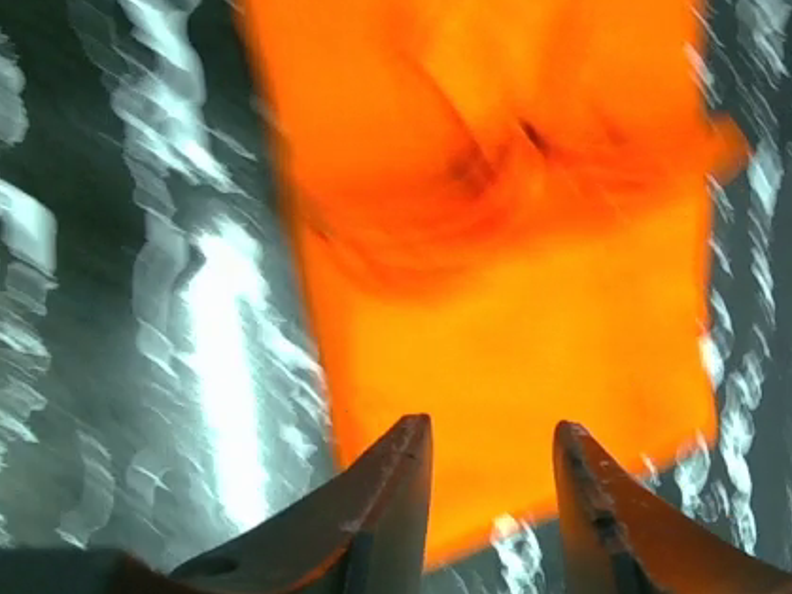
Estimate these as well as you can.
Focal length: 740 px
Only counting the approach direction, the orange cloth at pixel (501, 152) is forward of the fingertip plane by 0.179 m.
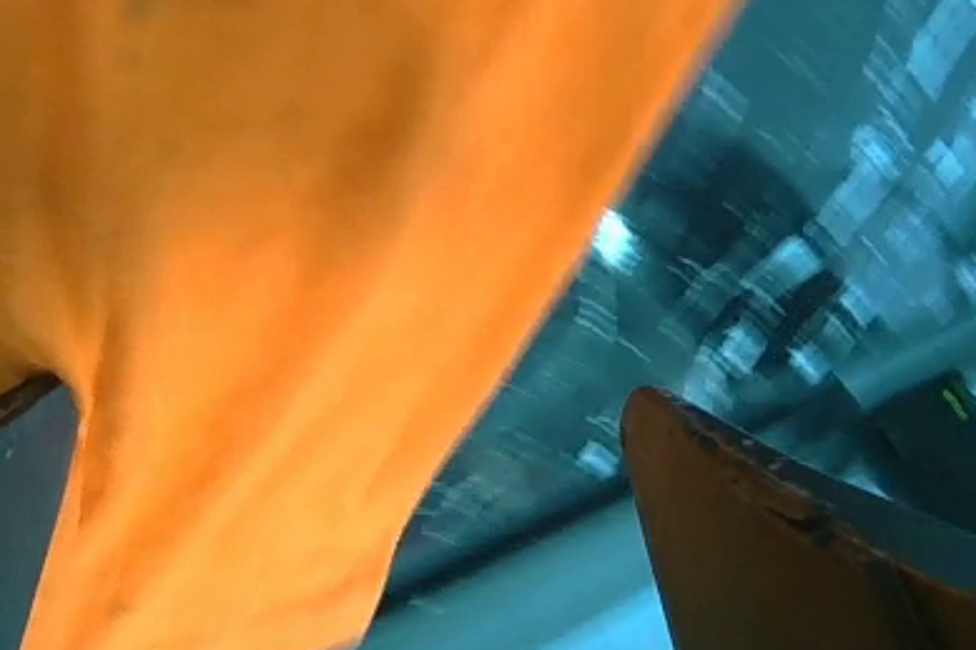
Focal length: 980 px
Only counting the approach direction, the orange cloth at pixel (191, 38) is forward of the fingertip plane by 0.019 m.
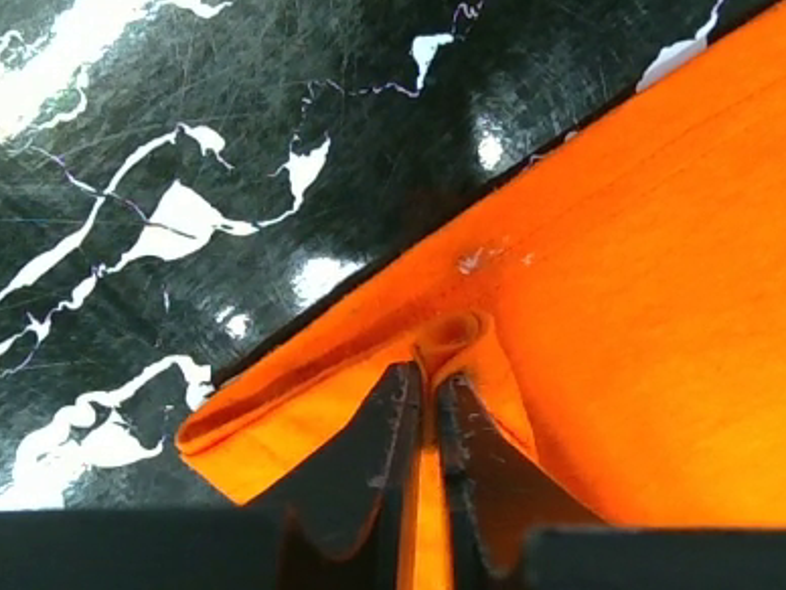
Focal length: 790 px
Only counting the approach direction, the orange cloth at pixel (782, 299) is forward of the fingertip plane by 0.036 m.
